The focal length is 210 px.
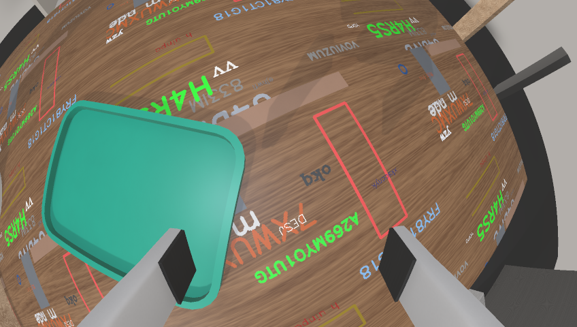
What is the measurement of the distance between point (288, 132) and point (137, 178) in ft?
0.430

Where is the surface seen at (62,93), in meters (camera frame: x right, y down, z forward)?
(-0.272, -0.084, 0.144)

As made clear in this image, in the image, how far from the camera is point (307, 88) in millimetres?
184

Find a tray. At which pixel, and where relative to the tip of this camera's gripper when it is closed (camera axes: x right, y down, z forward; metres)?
(143,190), offset (-0.116, -0.017, 0.059)

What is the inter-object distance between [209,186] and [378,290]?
0.563 ft

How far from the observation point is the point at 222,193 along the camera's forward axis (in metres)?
0.154

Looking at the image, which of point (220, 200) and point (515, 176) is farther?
point (515, 176)

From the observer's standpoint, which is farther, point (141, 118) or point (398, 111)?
point (398, 111)

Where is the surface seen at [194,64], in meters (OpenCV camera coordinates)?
(-0.088, -0.093, 0.173)

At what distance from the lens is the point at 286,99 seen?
179 mm

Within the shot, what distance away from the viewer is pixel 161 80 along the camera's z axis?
16.5 cm

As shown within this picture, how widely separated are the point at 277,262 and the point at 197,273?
63 mm

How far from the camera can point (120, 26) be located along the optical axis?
170 mm

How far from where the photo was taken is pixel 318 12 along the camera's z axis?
0.681 ft

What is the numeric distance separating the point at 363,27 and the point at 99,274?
1.267ft

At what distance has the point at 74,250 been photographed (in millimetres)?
112

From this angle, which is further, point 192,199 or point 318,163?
point 318,163

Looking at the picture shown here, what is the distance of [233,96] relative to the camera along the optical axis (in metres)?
0.172
